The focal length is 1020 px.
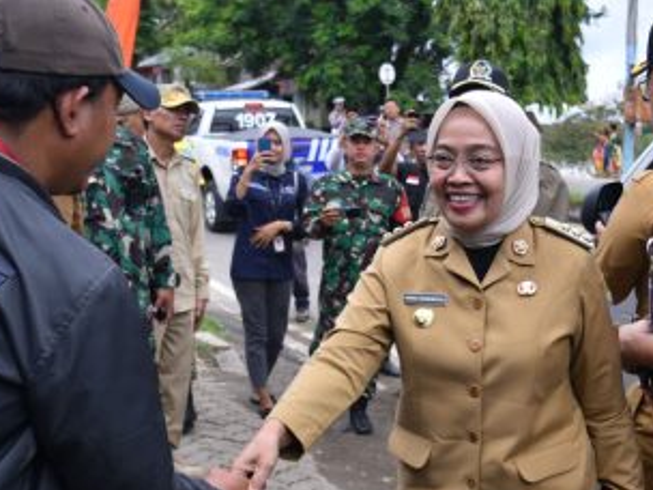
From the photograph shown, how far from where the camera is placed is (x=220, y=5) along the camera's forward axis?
117ft

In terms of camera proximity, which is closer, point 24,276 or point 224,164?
point 24,276

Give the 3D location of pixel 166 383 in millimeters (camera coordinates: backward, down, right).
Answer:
(-5545, 742, -843)

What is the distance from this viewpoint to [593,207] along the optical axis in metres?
4.09

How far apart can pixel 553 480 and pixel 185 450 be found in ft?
13.2

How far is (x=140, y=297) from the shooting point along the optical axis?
4.89 m

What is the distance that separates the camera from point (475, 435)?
2.30 meters

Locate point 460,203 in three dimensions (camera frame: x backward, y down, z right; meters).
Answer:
(-2.37, -0.10, 0.31)

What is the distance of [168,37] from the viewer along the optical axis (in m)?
55.1

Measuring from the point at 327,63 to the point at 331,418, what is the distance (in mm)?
30707

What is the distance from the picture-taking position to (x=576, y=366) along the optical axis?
7.88ft

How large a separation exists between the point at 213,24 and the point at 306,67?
382cm

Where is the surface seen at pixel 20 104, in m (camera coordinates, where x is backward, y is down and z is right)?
(-1.75, -0.23, -0.50)

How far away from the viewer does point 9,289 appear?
1.51 meters

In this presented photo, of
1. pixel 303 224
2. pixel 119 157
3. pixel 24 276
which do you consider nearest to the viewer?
pixel 24 276

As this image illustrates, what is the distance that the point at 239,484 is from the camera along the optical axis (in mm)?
2060

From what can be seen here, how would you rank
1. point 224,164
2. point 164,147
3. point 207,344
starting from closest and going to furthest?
point 164,147 → point 207,344 → point 224,164

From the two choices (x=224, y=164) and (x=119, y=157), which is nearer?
(x=119, y=157)

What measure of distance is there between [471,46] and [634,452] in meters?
19.0

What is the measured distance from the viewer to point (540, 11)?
20.3 m

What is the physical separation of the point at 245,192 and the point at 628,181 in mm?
3887

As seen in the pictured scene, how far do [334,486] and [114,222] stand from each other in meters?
1.87

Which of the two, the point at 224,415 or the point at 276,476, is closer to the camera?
the point at 276,476
